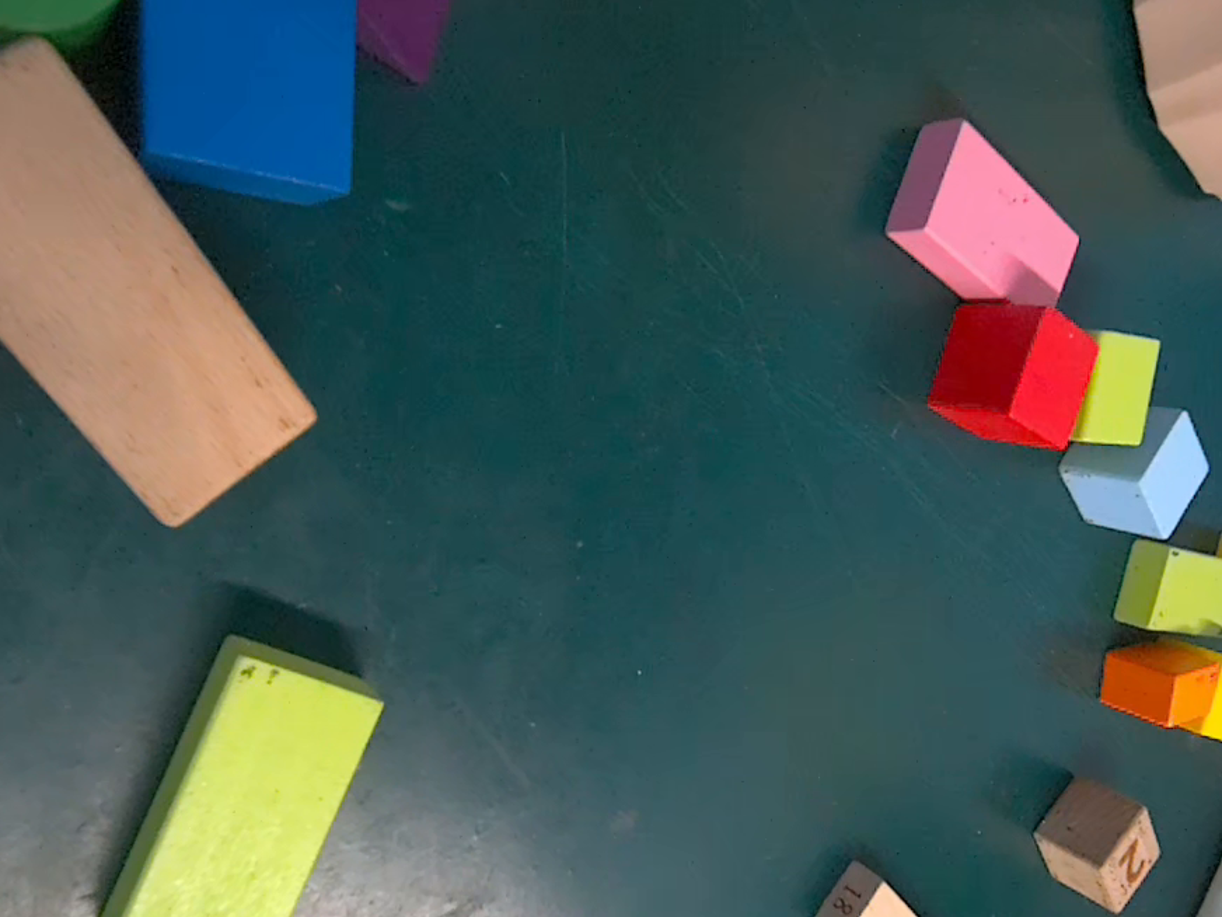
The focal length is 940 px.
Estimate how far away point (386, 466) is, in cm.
19.3
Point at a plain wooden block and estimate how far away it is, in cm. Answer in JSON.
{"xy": [2, 171], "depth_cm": 12.7}
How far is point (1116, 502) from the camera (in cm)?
31.0
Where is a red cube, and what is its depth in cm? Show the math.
Location: (1011, 382)
Edge pixels: (945, 350), (1085, 394)
Size in the image = √((1085 − 945)² + (394 − 350)²) = 147 px
Real size ≈ 4.0 cm
Depth = focal length × real size ÷ size in the image = 940 × 4.0 ÷ 147 = 25.6 cm
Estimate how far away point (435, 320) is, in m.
0.192
